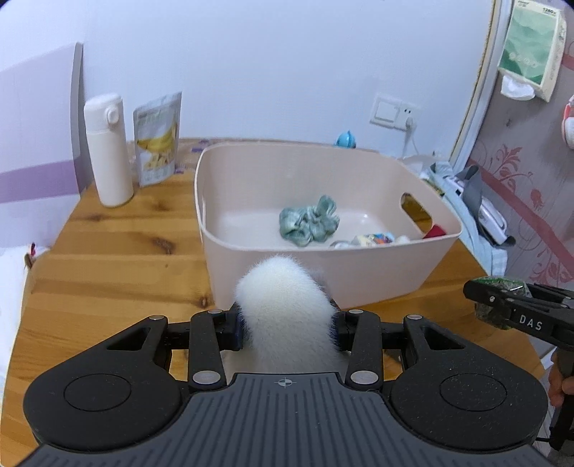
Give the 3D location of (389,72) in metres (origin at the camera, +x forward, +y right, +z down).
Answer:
(0.611, 0.290, -0.457)

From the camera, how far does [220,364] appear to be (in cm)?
6.7

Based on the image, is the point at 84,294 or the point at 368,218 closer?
the point at 84,294

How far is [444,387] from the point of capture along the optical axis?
0.165 ft

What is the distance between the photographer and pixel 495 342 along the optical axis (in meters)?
0.283

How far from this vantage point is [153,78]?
0.505 metres

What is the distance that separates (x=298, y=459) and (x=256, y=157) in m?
0.351

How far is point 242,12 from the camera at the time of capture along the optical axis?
0.450m

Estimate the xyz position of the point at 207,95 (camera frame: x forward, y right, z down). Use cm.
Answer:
(57.2, -19.2, -34.2)

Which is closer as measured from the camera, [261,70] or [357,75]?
[261,70]

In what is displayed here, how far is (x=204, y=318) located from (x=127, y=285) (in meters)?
0.246

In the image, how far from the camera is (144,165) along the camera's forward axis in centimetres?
41.6

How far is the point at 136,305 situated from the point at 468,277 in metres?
0.505

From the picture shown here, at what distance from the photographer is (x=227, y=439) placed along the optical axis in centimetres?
4.0

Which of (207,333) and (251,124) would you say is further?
(251,124)

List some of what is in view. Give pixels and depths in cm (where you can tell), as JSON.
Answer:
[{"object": "crumpled sage-green fabric scrunchie", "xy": [309, 223], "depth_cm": 38.2}, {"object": "small colourful packet", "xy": [373, 239]}, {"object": "round wooden table", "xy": [108, 252], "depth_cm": 31.2}, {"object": "silvery banana-print snack pouch", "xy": [158, 138], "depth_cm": 41.1}, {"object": "tall white flip-lid bottle", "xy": [109, 151], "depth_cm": 32.4}]

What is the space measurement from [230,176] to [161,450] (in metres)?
0.349

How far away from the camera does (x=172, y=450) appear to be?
1.39 inches
